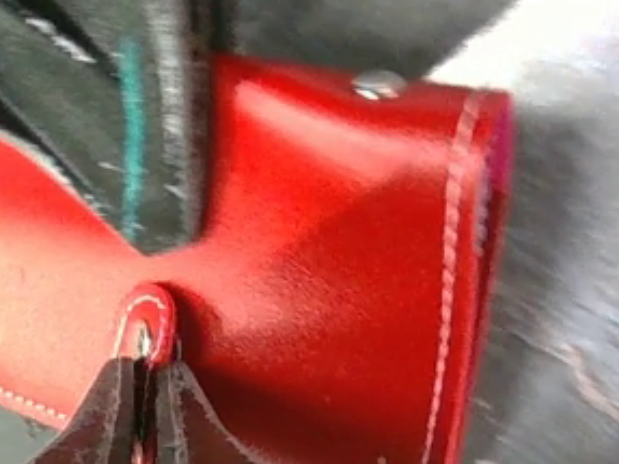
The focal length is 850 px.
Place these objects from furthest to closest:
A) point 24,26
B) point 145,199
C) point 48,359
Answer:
point 48,359, point 145,199, point 24,26

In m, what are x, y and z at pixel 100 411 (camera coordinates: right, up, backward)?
(-0.029, -0.025, -0.113)

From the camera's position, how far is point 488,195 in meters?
0.116

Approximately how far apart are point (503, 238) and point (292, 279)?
0.107ft

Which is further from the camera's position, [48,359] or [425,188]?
[48,359]

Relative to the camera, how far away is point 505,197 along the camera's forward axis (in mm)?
133

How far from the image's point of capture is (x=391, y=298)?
121 mm

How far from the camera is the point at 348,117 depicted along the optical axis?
0.379 ft

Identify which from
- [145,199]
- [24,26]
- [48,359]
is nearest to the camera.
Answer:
[24,26]

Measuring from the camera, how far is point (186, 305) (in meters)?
0.139

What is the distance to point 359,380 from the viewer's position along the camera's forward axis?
0.127m

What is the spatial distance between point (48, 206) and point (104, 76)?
4.1cm

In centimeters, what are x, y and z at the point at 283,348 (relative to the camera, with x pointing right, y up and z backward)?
(-0.4, -1.8, -13.2)

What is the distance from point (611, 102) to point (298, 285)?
5.0 cm

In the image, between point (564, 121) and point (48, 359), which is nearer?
point (564, 121)

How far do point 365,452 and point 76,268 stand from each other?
0.196 ft

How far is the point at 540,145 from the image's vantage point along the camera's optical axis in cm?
13.1

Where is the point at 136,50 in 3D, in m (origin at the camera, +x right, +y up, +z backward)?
(-0.023, 0.024, -0.109)

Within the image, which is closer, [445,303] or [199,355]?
[445,303]

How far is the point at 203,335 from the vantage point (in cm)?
13.9

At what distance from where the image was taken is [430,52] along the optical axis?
0.449 feet

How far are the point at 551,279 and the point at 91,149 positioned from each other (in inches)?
2.78

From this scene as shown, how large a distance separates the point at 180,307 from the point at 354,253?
3.4 centimetres
